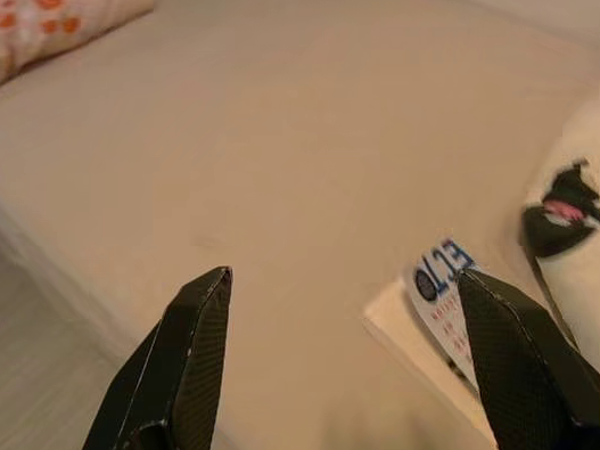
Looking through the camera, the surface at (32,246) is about 59 cm away.
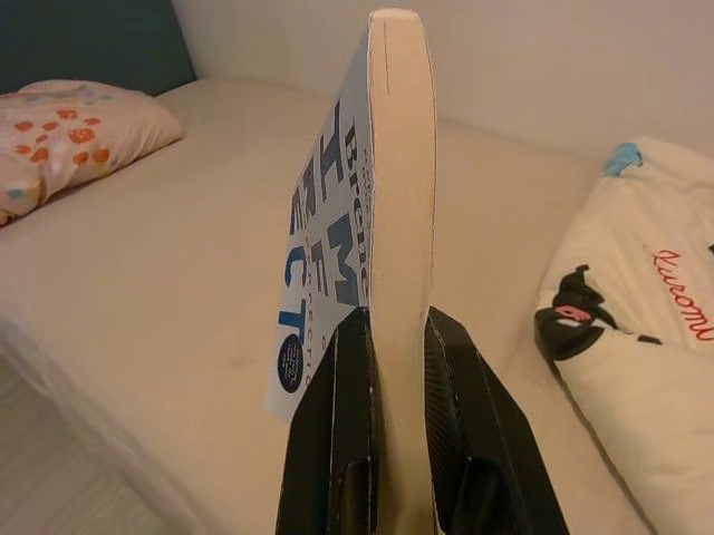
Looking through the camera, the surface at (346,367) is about 8 cm away.
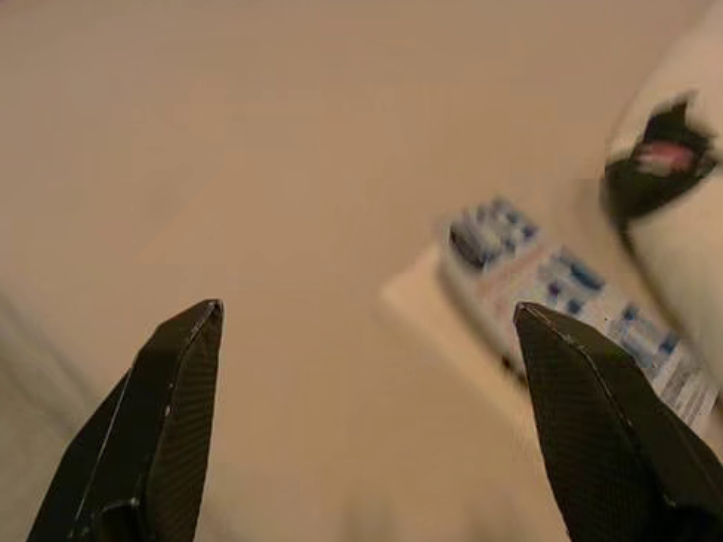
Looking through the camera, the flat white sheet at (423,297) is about 41 cm away.
